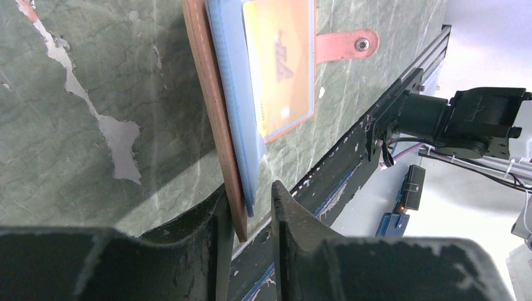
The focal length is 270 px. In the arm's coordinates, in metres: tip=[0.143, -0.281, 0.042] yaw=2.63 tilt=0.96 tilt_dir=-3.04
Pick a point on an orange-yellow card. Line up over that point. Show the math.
Orange-yellow card: at (278, 19)
Spot straight below the gripper: (210, 164)
Error right in the picture ≈ 0.055 m
Error up in the picture ≈ 0.085 m
Picture right, in the arm's axes = (cos(yaw), sin(yaw)) = (cos(2.63), sin(2.63)) = (-0.872, 0.490)
Picture up, in the arm's axes = (-sin(yaw), cos(yaw)) = (-0.490, -0.872)
Move = error right * picture right + error up * picture up = 0.055 * (-0.872, 0.490) + 0.085 * (-0.490, -0.872) = (-0.090, -0.047) m
New position = tip + move = (0.143, -0.281) + (-0.090, -0.047) = (0.053, -0.328) m
Distance to move = sqrt((-0.090)^2 + (-0.047)^2) = 0.102 m
Already lined up (within 0.02 m)? 0.102 >= 0.02, so no
